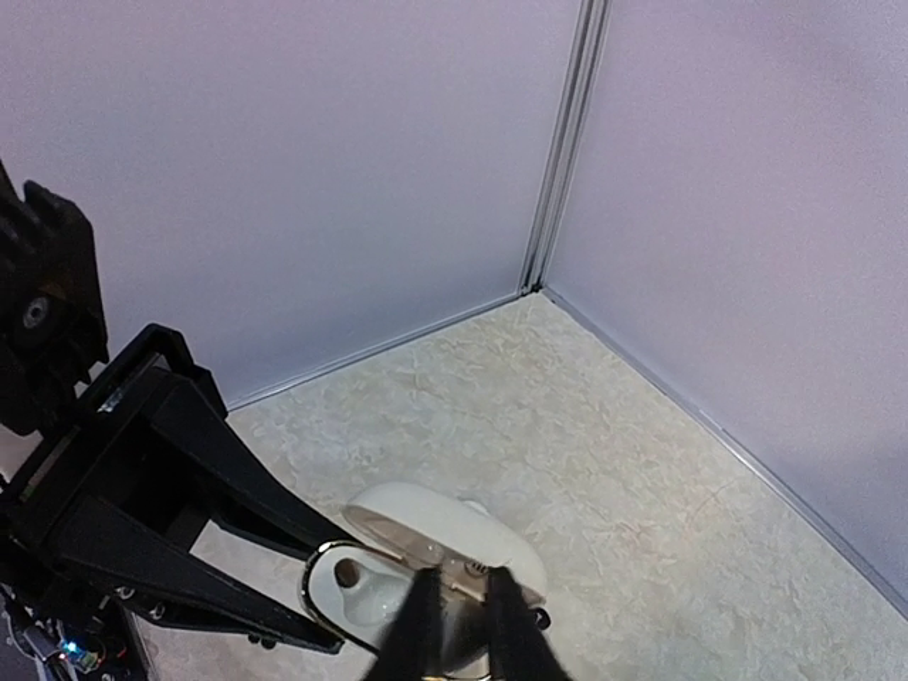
Prompt: Tell me the horizontal and vertical moves to align the end effector with the lid. Use cm. Return JSON. Count right and down as positive.
Response: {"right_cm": -0.7, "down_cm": -0.7}

Prompt: Tell me the horizontal and vertical moves to align the end effector with the charging case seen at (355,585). Use cm. Return JSON. Use signs: + is right and down.
Response: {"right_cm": -2.4, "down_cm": 0.5}

Prompt: Forward distance along the approach axis, fingertips to the lid, in cm? Return JSON.
Response: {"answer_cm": 1.1}

Prompt: Range to the charging case, in cm? Return JSON.
Response: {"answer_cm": 9.8}

